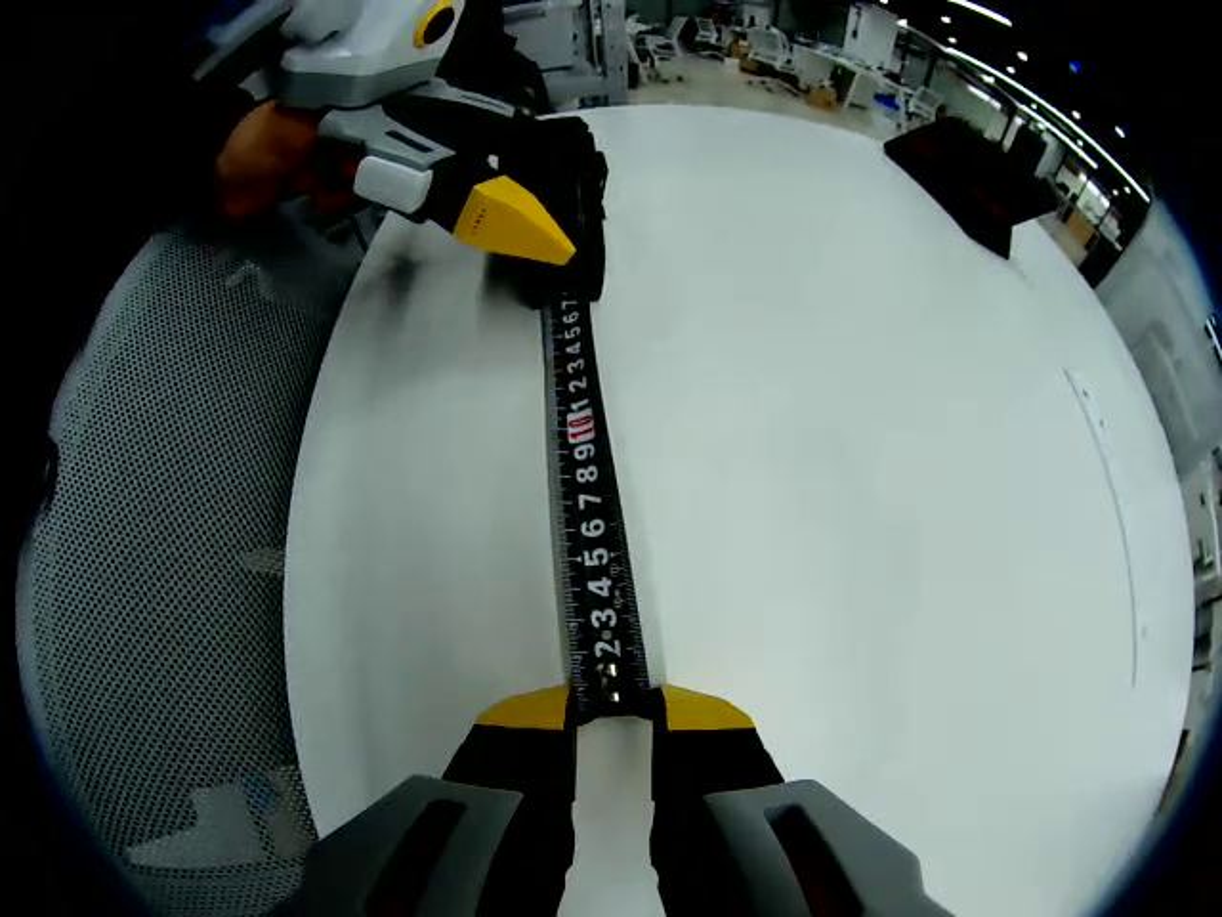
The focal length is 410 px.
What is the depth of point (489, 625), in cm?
13.6
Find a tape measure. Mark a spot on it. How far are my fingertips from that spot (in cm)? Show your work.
Where the fingertips would meet: pixel (627, 671), depth ~ 12.5 cm
Tape measure: pixel (608, 677), depth ~ 10.8 cm
Forward = object depth - fingertip depth = 10.8 - 12.5 = -1.7 cm
Right of the fingertips ~ -0.6 cm
Down from the fingertips ~ -0.7 cm
Distance = sqrt(forward**2 + right**2 + down**2) = sqrt((-1.7)**2 + (-0.6)**2 + (-0.7)**2) = 1.9 cm
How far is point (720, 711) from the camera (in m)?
0.086
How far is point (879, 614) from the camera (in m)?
0.130
